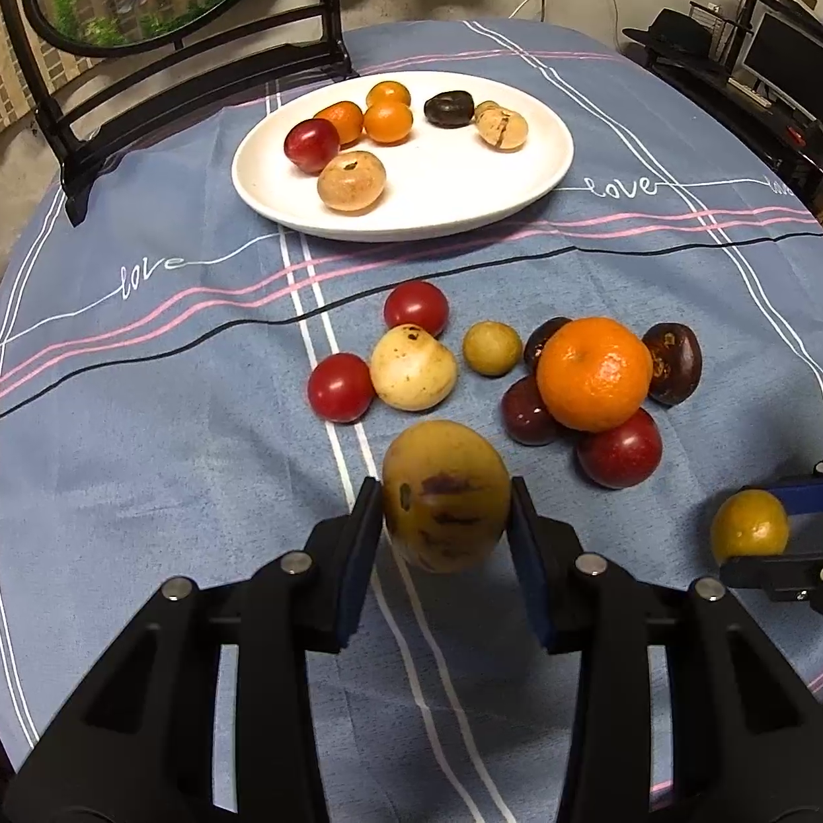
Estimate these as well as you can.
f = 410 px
To pick up the brownish-yellow round fruit at (447, 484), how wide is it across?
Answer: 3.5 centimeters
The white oval plate at (447, 182) is how far from the camera?
Answer: 26.2 centimeters
